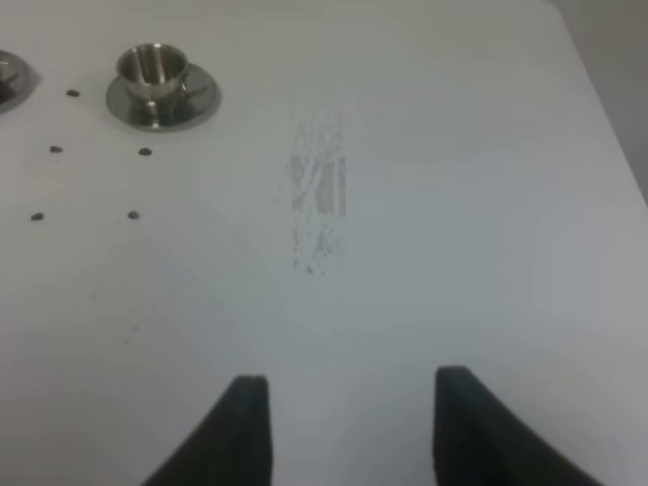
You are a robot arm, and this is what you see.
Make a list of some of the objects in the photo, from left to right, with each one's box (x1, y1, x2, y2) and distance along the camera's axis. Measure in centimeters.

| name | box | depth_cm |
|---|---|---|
| metal saucer | [106, 64, 221, 132] | 54.1 |
| metal cup | [116, 44, 189, 112] | 53.7 |

